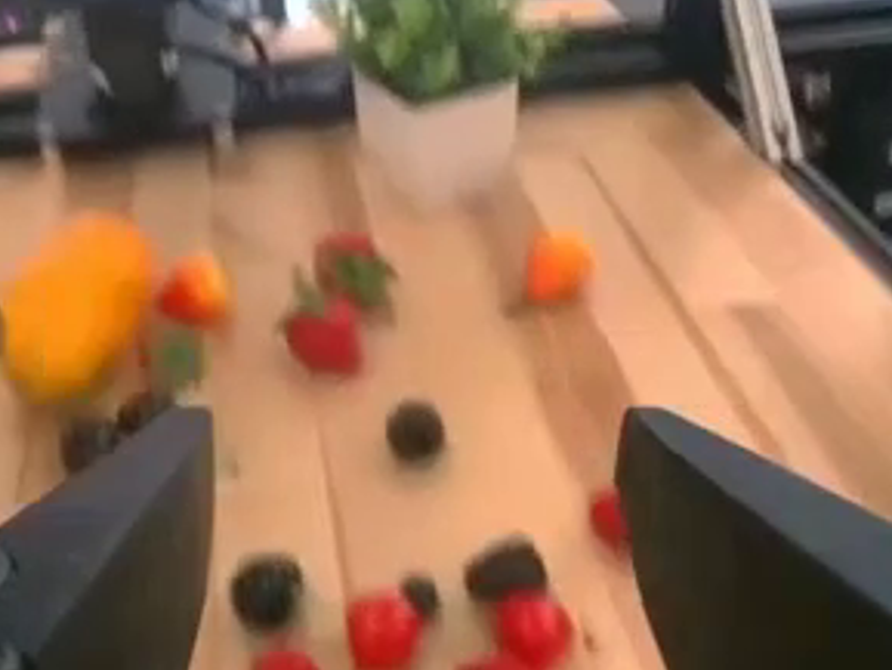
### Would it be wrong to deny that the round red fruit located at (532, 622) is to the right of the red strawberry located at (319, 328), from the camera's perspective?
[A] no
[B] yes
B

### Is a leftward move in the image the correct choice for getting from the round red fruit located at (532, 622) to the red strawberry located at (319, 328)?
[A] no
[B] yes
B

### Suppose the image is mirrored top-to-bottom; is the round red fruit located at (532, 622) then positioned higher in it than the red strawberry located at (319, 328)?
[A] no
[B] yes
B

